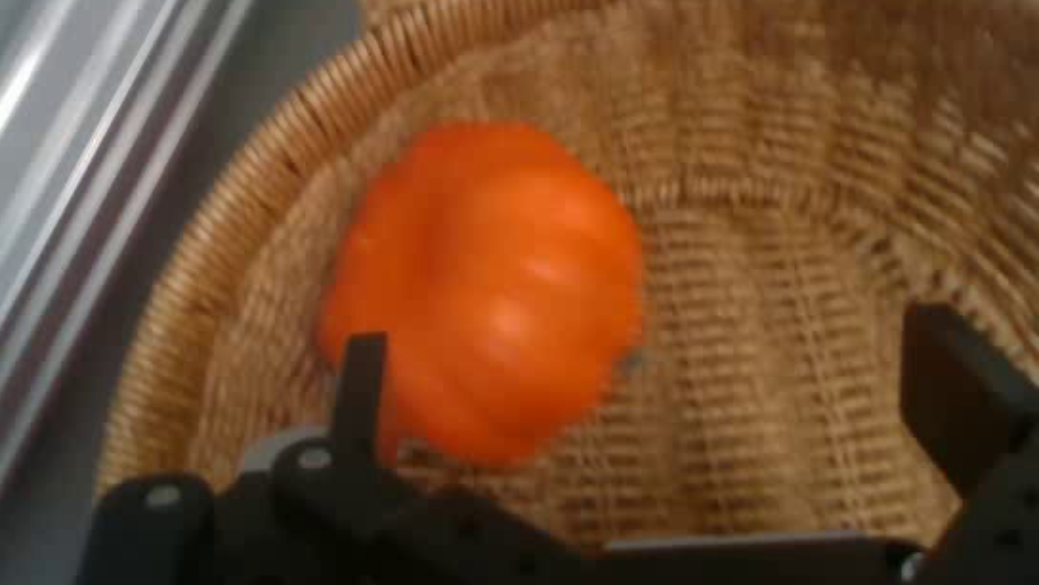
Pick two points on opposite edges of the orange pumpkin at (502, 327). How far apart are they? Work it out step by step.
Physical span ≈ 8.0 cm
Edge pixels: (369, 186), (584, 414)
Apparent span = √((584 - 369)² + (414 - 186)²) = 313 px
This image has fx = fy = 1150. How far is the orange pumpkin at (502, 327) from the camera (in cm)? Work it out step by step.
Distance from the camera = focal length × physical span / apparent span = 1150 × 8.0 / 313 = 29.4 cm
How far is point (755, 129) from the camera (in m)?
0.314
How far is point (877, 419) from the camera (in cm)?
28.9
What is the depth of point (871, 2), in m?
0.285
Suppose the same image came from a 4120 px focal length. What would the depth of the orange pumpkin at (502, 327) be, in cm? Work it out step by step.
Distance from the camera = focal length × physical span / apparent span = 4120 × 8.0 / 313 = 105.3 cm
